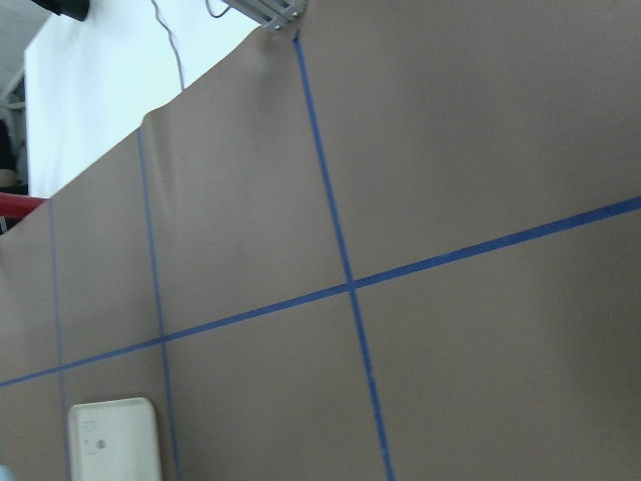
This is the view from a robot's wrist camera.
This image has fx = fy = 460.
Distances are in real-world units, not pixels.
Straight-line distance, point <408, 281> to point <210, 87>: 51.4cm.
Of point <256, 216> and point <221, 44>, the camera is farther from point <221, 44>.
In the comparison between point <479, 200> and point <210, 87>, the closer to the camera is point <479, 200>.
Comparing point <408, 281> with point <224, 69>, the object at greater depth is point <224, 69>.
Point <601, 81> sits 41.6cm from the camera.
